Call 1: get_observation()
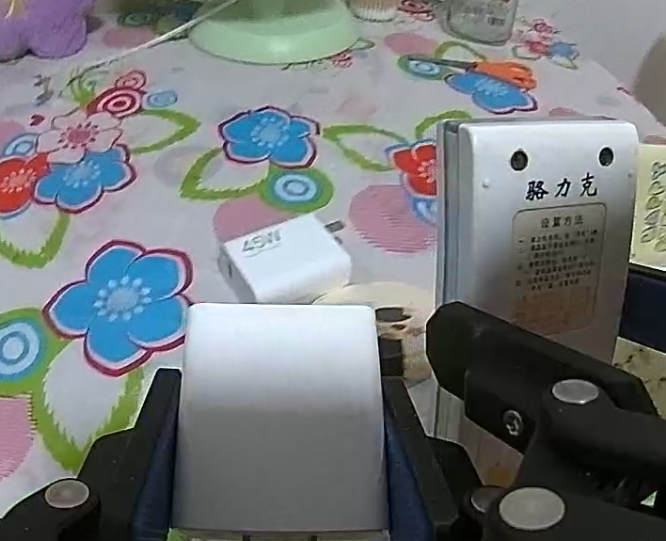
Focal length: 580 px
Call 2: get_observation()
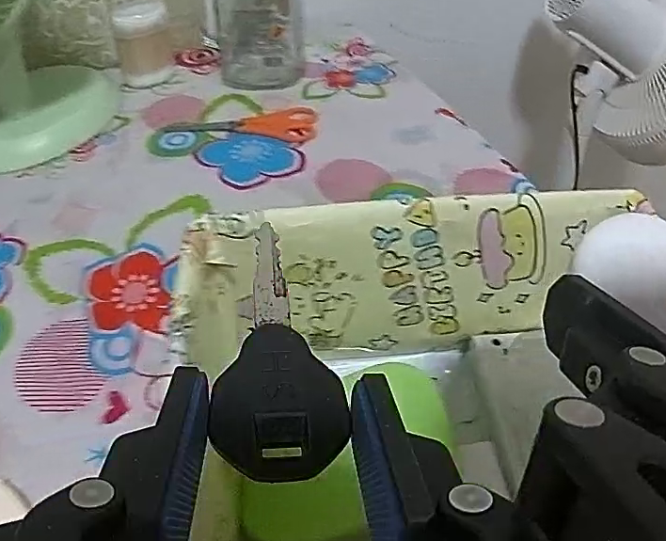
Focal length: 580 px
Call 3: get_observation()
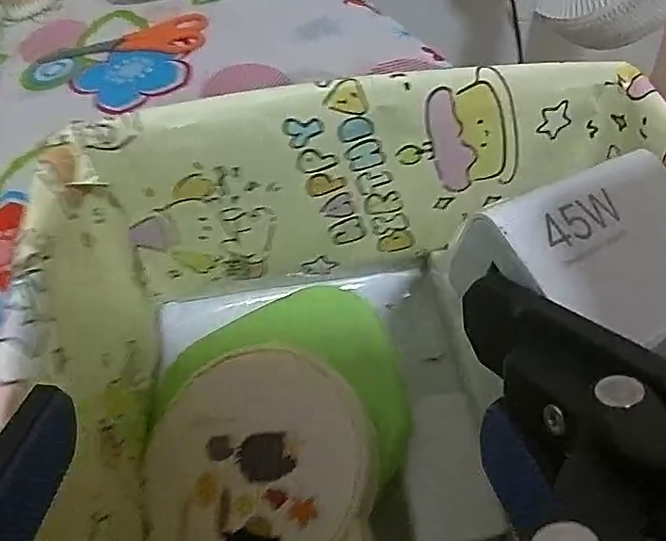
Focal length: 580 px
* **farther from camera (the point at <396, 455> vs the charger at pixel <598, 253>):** The point at <396, 455>.
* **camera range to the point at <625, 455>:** 6.1 cm.
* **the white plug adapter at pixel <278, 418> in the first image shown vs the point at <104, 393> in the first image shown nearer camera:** The white plug adapter at pixel <278, 418> in the first image shown.
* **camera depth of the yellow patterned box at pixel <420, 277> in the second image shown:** 24.2 cm.
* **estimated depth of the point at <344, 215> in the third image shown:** 19.5 cm.
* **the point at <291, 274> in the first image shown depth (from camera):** 29.2 cm.
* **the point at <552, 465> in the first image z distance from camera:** 6.9 cm.
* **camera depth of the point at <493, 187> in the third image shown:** 19.7 cm.
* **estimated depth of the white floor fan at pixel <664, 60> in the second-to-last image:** 59.6 cm.
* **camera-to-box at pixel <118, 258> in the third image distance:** 17.9 cm.
